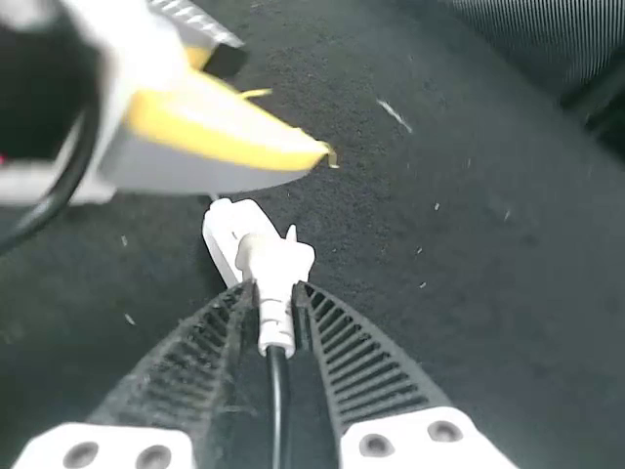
<question>Report the depth value at point (335, 187). I need it in inches. Say it as you would aloud.</question>
<answer>Eleven inches</answer>
<question>For my depth test, please say which of point (339, 18) and point (219, 117) is the farther object.</question>
<answer>Point (339, 18)</answer>
<question>distance camera point (219, 93)
I need it in inches. Say it as you would aloud.</question>
<answer>Four inches</answer>
